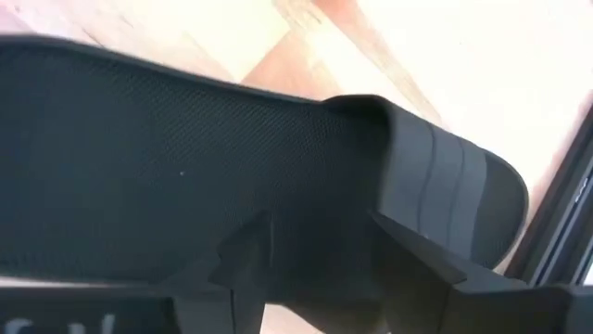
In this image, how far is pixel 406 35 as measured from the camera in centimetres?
21.0

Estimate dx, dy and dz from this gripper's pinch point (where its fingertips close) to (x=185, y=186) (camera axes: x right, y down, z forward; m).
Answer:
(-0.062, -0.010, 0.034)

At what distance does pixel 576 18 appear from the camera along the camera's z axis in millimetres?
293

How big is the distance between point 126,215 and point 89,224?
0.58 inches

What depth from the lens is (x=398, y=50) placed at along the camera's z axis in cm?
20.8

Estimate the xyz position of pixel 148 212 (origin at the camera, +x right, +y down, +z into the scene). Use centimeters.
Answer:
(-6.7, 2.0, 13.8)

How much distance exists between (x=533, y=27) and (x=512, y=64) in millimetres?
44

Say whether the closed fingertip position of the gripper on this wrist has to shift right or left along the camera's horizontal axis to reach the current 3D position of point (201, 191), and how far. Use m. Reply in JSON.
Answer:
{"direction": "left", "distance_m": 0.055}

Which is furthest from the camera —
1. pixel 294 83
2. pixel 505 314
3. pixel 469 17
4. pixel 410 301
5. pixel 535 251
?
pixel 535 251

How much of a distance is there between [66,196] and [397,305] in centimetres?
13.4

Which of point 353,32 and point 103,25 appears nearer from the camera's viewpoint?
point 103,25

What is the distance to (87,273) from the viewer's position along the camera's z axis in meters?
0.13

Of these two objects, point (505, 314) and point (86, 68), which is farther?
point (86, 68)

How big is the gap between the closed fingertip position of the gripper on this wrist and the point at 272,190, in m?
0.05

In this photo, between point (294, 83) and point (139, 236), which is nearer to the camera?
point (139, 236)

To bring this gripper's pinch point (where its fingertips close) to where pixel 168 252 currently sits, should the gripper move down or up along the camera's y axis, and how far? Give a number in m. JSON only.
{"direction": "down", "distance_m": 0.021}

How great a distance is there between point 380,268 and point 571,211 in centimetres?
30.7

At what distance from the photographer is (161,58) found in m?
0.15

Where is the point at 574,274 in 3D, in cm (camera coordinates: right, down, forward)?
(26.4, 9.9, 28.1)

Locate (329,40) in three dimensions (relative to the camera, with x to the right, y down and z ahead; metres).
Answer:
(0.022, -0.079, 0.185)

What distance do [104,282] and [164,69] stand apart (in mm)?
99

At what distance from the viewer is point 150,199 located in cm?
13.8

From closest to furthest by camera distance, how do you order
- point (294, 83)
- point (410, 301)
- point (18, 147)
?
point (410, 301) < point (18, 147) < point (294, 83)

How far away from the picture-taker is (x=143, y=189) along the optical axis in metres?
0.14

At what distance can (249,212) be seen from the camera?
0.15 meters

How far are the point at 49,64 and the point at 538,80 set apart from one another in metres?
0.36

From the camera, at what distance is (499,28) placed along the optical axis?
25.0 centimetres
